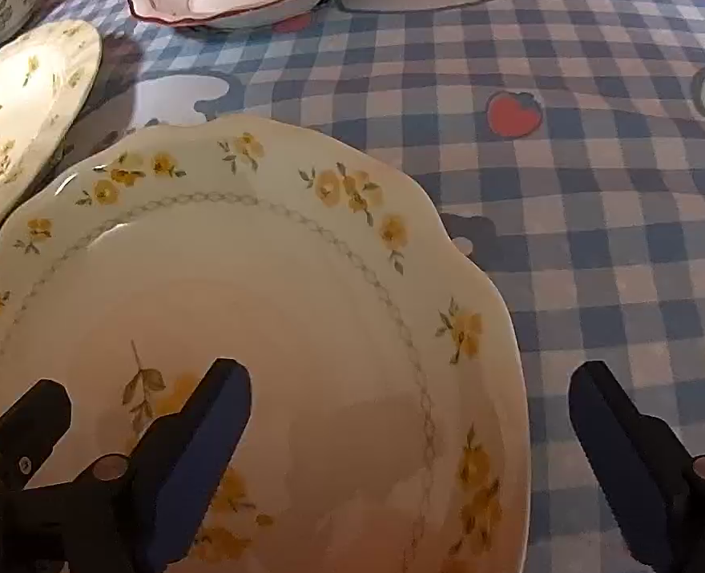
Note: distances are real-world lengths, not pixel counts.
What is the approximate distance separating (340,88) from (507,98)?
0.242 ft

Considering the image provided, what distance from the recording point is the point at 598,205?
0.527 ft

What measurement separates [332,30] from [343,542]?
23.3cm

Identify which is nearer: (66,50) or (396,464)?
(396,464)

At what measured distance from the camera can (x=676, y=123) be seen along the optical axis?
0.557 ft

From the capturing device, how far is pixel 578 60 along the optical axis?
7.71 inches

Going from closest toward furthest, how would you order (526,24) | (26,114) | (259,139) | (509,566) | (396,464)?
(509,566) → (396,464) → (259,139) → (526,24) → (26,114)

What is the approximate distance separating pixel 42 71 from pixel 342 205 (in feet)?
0.824

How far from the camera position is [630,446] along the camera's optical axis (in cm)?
7.6

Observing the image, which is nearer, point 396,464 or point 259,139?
point 396,464

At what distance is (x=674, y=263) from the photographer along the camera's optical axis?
14.5cm

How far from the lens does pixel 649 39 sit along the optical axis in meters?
0.196

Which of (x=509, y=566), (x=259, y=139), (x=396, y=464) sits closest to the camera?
(x=509, y=566)

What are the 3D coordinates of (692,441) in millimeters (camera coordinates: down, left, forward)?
(51, -102, 121)

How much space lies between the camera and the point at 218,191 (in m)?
0.168

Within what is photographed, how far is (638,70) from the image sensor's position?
0.188 meters

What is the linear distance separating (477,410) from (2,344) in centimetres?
17.6

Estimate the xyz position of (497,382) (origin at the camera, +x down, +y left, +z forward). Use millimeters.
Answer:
(23, -33, 110)

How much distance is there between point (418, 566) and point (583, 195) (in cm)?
13.5

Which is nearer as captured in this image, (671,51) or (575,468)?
(575,468)

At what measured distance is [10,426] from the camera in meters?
0.109

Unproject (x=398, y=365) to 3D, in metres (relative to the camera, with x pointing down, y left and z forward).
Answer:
(0.022, -0.012, 0.135)

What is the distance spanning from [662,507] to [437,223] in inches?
3.57
